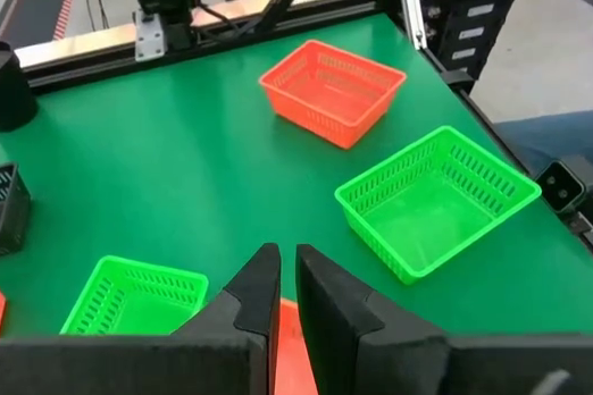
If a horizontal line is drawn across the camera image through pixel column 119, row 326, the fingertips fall above it.
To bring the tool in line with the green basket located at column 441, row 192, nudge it right.
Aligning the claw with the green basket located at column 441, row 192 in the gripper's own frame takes 20.0 centimetres to the right and 7.7 centimetres down.
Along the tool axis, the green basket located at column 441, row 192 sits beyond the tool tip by 29.6 centimetres.
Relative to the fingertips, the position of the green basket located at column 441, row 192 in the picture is higher.
